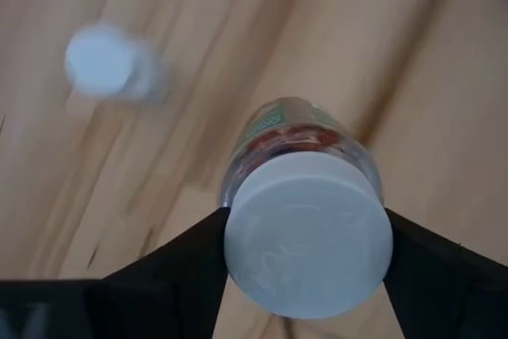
Side to side, the width of the cap at (308, 243) is about 1.9 in.
The camera is separated from the cap at (308, 243) by 3.4 in.
